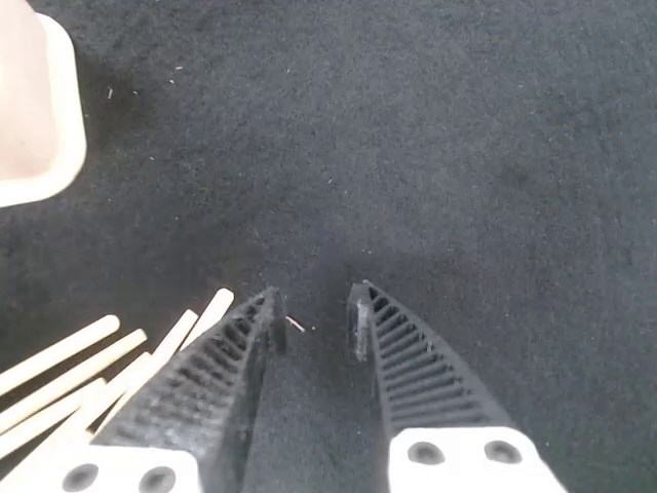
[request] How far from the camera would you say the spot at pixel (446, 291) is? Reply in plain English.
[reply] The spot at pixel (446, 291) lies at roughly 15.8 cm from the camera.
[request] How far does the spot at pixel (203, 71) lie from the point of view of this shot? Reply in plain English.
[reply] The camera sees the spot at pixel (203, 71) at a depth of 17.4 cm.
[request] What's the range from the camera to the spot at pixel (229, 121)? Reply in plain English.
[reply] From the look of it, the spot at pixel (229, 121) is 16.9 cm from the camera.
